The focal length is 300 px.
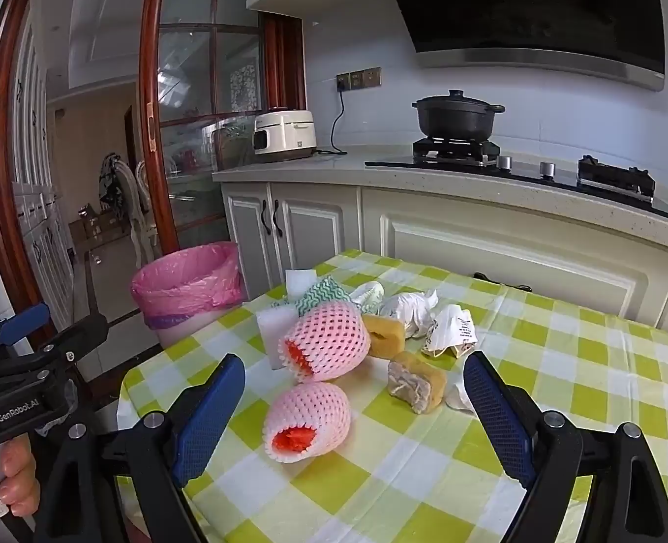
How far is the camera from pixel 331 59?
1250 millimetres

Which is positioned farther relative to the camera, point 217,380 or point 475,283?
point 475,283

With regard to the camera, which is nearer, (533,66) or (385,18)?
(533,66)

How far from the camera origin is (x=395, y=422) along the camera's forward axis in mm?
298

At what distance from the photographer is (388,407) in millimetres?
319

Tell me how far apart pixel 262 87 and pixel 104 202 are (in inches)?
67.31

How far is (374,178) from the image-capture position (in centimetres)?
65.9

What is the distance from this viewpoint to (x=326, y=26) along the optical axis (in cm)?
118.4

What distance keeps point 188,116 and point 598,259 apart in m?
1.546

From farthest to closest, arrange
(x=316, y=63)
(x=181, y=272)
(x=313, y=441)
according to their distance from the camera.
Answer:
(x=316, y=63)
(x=181, y=272)
(x=313, y=441)

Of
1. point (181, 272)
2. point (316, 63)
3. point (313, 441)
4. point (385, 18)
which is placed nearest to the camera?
point (313, 441)

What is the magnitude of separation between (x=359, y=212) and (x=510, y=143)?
657 millimetres

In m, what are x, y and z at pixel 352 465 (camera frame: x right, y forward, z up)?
(0.016, 0.255, -0.190)

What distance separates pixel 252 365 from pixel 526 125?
1.099 m

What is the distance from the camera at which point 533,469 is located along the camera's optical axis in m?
0.055

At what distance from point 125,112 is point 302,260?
17.657ft

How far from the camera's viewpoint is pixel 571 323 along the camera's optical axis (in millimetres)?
393

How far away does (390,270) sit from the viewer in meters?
0.637

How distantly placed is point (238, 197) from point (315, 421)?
3.544ft

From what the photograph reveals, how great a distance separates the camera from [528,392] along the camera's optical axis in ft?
0.968

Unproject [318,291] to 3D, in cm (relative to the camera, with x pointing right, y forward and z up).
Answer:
(-2.3, 45.8, -3.1)

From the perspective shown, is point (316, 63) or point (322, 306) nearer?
point (322, 306)

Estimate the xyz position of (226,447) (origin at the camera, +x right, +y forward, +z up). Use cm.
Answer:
(-12.3, 28.1, -19.3)
